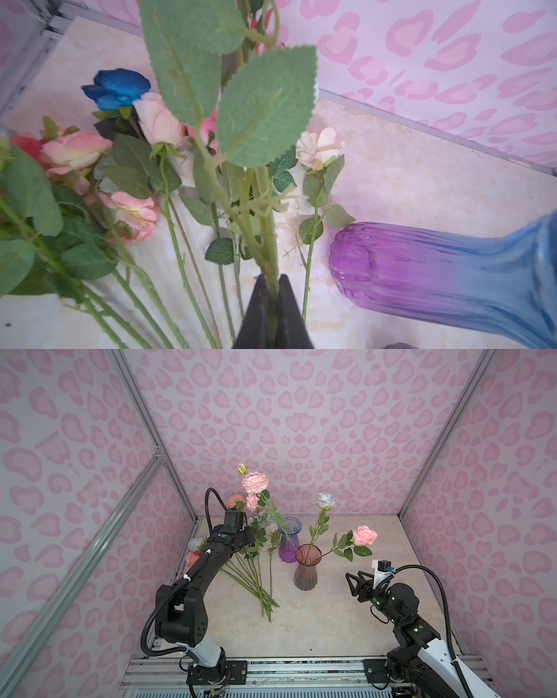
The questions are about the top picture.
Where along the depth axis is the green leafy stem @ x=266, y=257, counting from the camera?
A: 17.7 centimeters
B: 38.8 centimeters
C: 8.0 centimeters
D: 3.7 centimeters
C
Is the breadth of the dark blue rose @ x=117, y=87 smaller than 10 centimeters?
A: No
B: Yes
B
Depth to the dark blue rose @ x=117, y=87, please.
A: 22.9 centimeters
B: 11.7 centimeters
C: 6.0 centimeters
A
